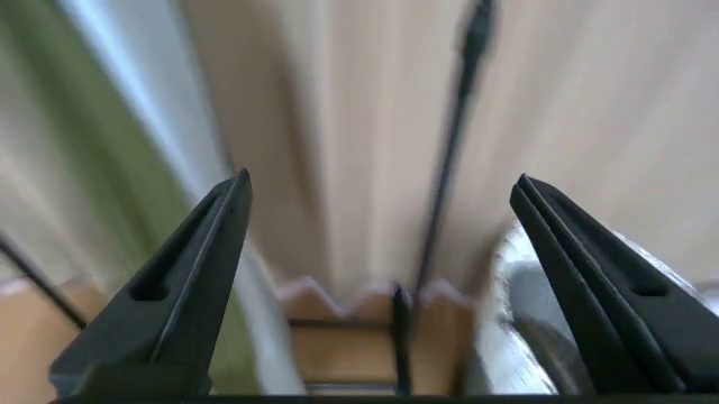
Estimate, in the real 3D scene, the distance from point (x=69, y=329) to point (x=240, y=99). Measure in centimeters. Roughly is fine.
Around 80 cm
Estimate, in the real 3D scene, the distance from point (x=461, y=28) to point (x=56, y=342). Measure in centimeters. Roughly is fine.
Around 115 cm
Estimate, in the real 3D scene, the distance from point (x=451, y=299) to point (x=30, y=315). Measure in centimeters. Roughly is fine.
Around 112 cm
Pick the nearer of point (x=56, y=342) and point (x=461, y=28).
Point (x=461, y=28)
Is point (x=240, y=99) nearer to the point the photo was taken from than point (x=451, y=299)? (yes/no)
Yes
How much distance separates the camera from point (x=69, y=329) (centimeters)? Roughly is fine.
Around 92 cm
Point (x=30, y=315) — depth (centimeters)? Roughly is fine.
Around 93 cm
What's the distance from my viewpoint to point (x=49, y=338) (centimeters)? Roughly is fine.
Around 90 cm
